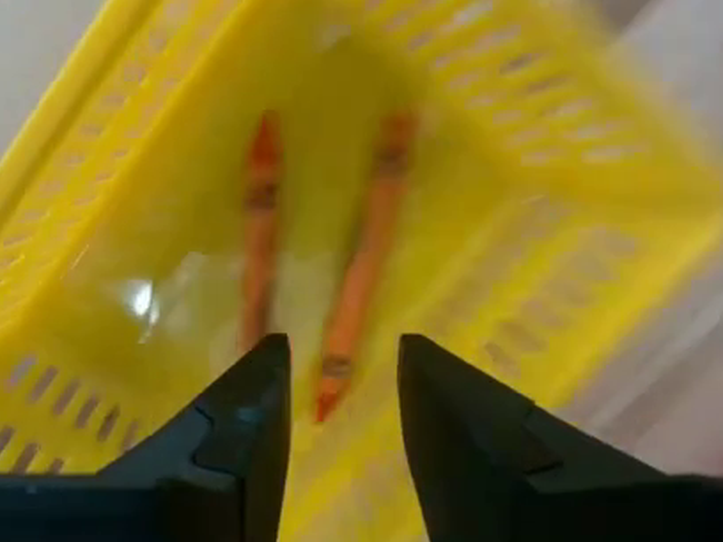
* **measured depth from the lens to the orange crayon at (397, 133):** 0.15 m.
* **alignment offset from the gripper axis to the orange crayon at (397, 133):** Right by 0.02 m and up by 0.04 m.
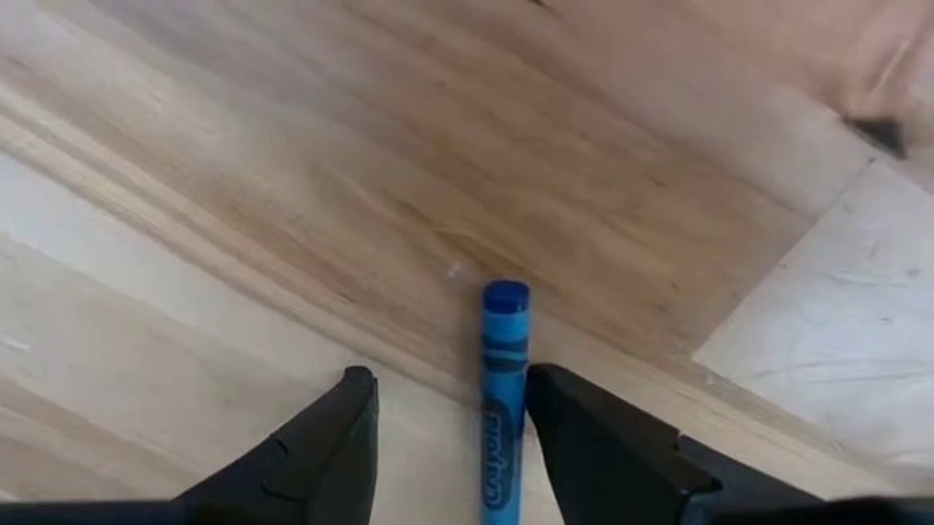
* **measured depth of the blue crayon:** 0.09 m.
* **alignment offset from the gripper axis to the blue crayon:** Right by 0.01 m and up by 0.02 m.
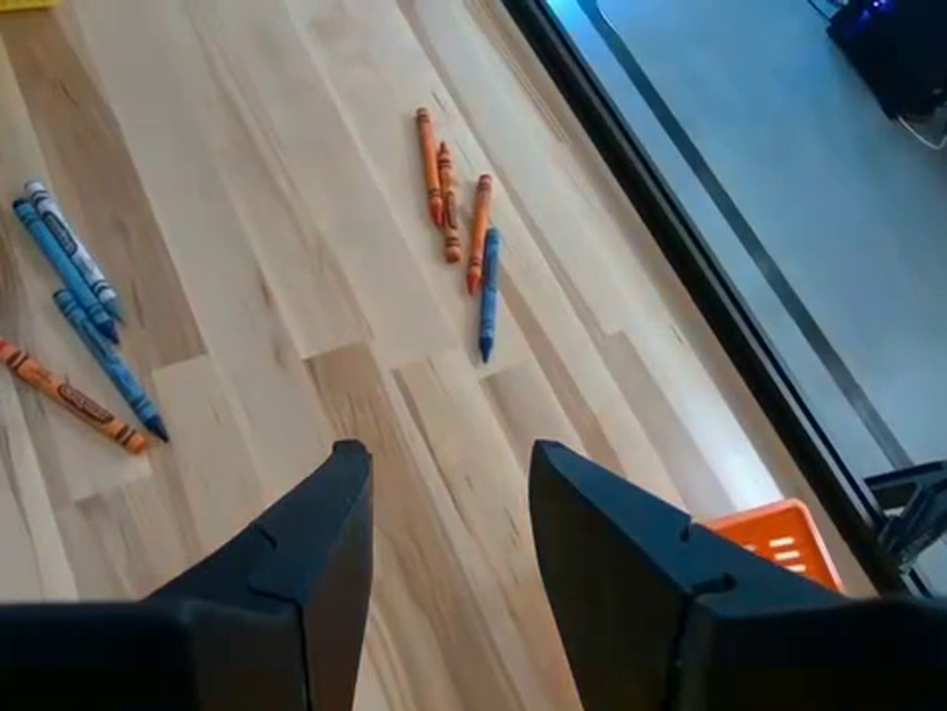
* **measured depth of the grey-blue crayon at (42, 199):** 0.33 m.
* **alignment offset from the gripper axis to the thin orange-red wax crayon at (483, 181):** Right by 0.04 m and up by 0.01 m.
